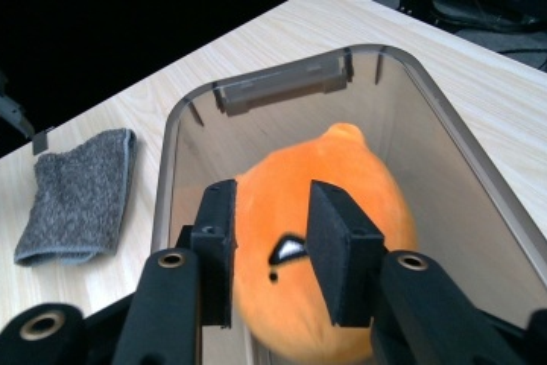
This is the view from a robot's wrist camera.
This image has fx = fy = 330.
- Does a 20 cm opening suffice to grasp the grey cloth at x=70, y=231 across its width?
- yep
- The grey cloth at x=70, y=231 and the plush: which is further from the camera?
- The grey cloth, I'd say.
